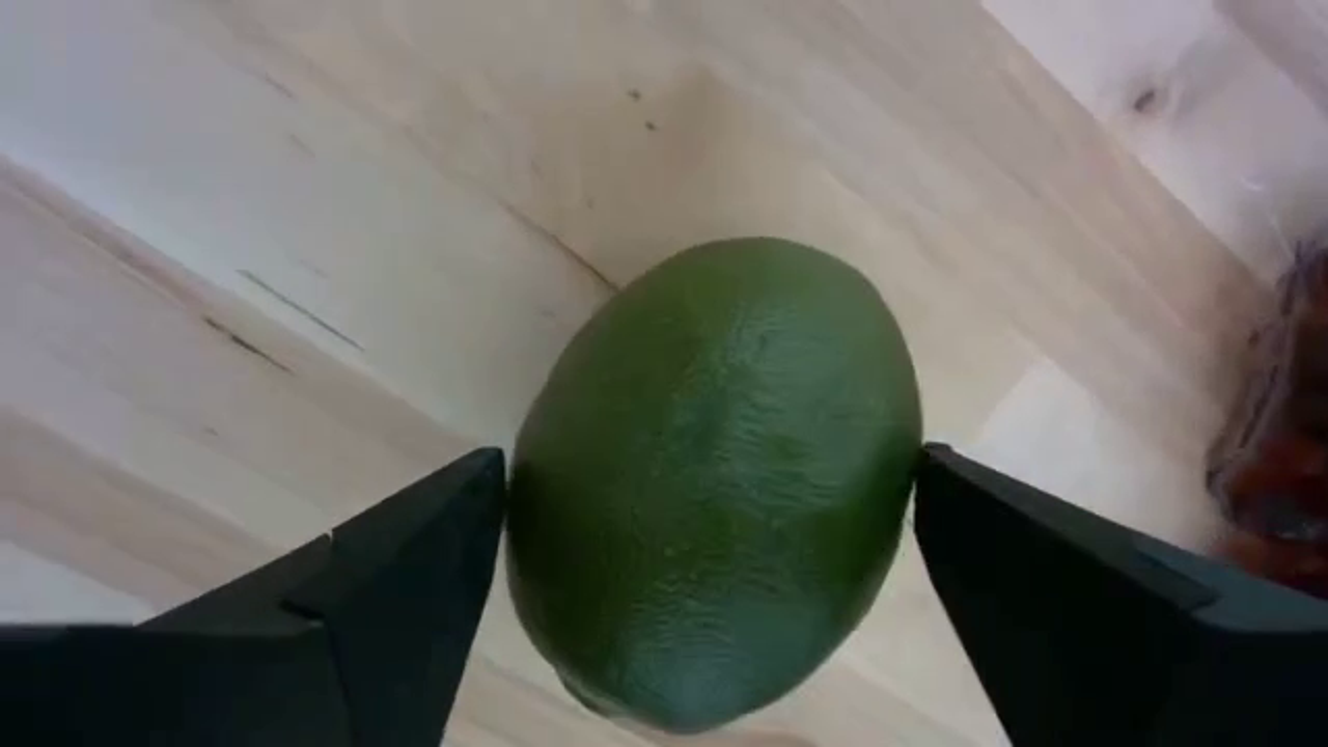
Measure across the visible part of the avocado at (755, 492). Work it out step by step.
Actual size: about 6.3 cm
Endpoints: (520, 434), (900, 529)
Apparent size = sqrt((900 - 520)^2 + (529 - 434)^2) = 392 px
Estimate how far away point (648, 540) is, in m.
0.096
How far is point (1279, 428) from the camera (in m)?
0.158
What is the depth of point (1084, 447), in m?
0.160
